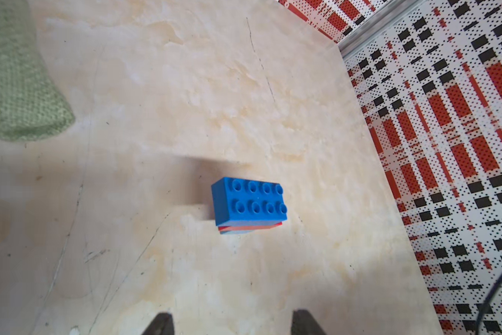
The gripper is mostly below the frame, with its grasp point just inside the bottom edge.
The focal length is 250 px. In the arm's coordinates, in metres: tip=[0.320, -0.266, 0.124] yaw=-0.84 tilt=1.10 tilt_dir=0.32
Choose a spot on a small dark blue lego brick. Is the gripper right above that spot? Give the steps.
Small dark blue lego brick: at (246, 202)
Spot straight below the gripper: (129, 325)
Gap right in the picture ≈ 0.057 m
Gap up in the picture ≈ 0.079 m
Picture right, in the arm's axes = (cos(yaw), sin(yaw)) = (cos(-0.84), sin(-0.84)) = (0.667, -0.745)
Picture up, in the arm's axes = (-sin(yaw), cos(yaw)) = (0.745, 0.667)
Move = gap right × picture right + gap up × picture up = 0.057 × (0.667, -0.745) + 0.079 × (0.745, 0.667) = (0.097, 0.010) m
Target = tip + move = (0.320, -0.266) + (0.097, 0.010) = (0.417, -0.256) m
Distance to move = √(0.097² + 0.010²) = 0.098 m
Lined up (within 0.02 m)? 0.098 ≥ 0.02, so no
